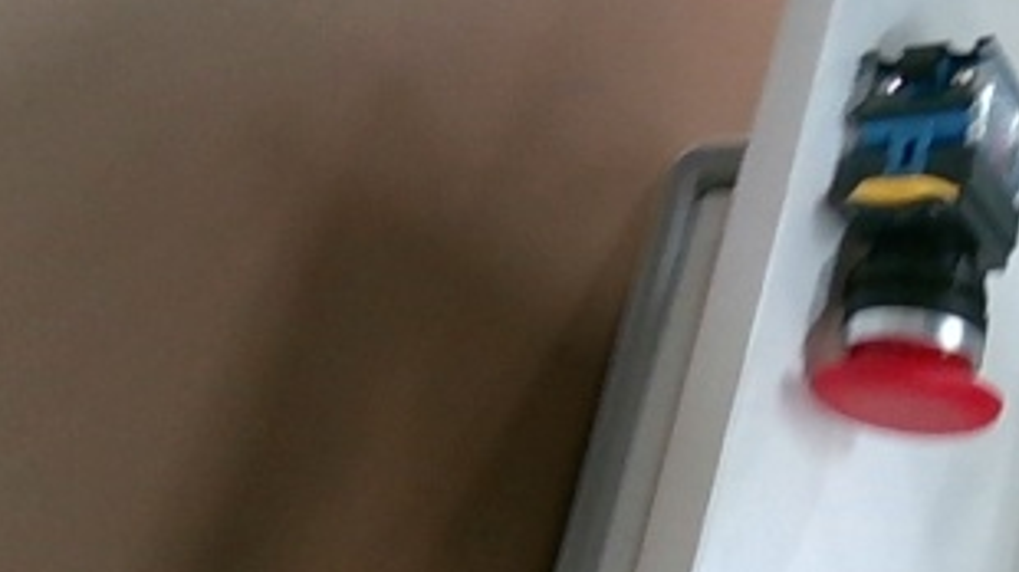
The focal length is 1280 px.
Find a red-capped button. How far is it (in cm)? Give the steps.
Pixel: (902, 386)
Endpoints: (810, 387), (987, 387)
Apparent size = 987 - 810 = 177 px
Actual size ≈ 4.0 cm
Depth = focal length · actual size / apparent size = 1280 · 4.0 / 177 = 28.9 cm
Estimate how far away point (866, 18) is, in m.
0.293
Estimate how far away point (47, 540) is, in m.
0.284
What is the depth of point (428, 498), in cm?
38.5
